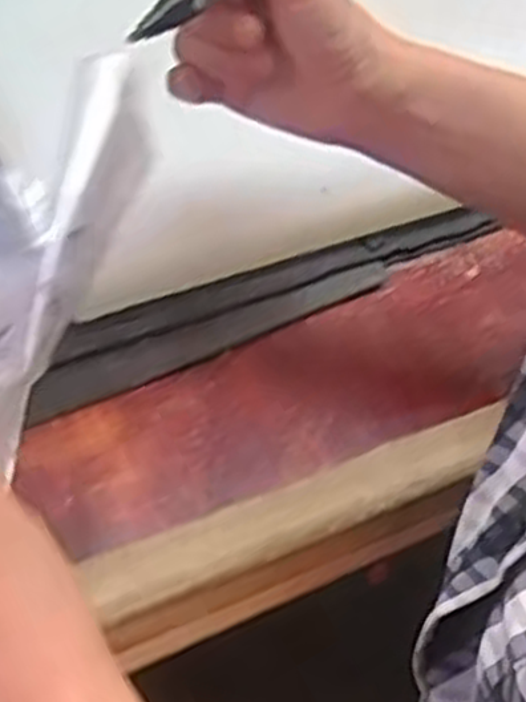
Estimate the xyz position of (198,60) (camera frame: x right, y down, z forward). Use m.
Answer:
(-0.029, -0.130, 0.465)

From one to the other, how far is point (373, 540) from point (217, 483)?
0.085 metres

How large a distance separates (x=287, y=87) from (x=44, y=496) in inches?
8.74

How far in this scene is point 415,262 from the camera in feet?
1.986

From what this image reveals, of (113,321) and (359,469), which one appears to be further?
(113,321)

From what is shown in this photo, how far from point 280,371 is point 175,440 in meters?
0.073

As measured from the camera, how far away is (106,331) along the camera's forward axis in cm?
53.5

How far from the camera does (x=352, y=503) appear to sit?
47.4cm

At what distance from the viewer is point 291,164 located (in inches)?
21.43

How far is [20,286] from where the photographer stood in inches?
18.32

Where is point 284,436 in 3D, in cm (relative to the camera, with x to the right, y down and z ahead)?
(1.2, 4.5, 52.1)

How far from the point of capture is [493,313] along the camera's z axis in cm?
58.6

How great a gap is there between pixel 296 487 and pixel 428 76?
7.68 inches

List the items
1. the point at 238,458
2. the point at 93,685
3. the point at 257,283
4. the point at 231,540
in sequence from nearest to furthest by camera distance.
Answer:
the point at 93,685 → the point at 231,540 → the point at 238,458 → the point at 257,283

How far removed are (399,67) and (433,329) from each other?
0.174 metres

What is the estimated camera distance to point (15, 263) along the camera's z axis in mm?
478

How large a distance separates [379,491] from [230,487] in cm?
7.7

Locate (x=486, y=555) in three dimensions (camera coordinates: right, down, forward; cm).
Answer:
(7.6, 6.9, 33.1)

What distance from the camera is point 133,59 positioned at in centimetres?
41.5

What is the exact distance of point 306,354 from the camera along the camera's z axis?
0.556 meters

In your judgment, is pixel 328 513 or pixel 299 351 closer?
pixel 328 513

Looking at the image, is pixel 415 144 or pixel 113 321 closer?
pixel 415 144

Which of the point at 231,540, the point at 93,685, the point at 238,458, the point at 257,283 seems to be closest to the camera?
the point at 93,685
